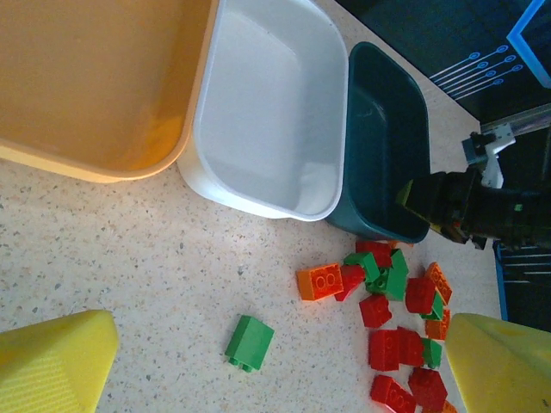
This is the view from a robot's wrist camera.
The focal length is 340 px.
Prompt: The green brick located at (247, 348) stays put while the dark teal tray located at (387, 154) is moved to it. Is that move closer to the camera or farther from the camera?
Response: closer

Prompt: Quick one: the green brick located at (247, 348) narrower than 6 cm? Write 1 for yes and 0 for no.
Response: 1

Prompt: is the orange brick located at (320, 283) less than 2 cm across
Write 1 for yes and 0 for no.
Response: 0

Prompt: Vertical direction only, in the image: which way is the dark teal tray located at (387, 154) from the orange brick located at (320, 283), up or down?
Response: up

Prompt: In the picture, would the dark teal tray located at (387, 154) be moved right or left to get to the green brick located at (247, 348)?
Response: left

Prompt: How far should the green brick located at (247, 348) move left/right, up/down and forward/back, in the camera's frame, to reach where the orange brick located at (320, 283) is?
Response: 7.4 cm to the right, 4.3 cm up, 6.5 cm forward

